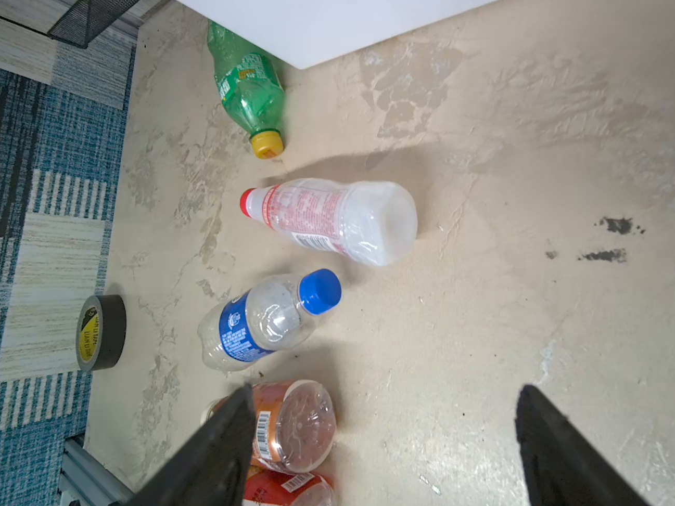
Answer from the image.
Q: Would the blue-labelled bottle at (256, 325) turn out narrow enough for fingers spreading to 4 inches? Return JSON.
A: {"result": true}
Q: Taking the red-capped white bottle at (357, 219) as the starting point, is the blue-labelled bottle at (256, 325) up or down in the frame? Return JSON.
A: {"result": "down"}
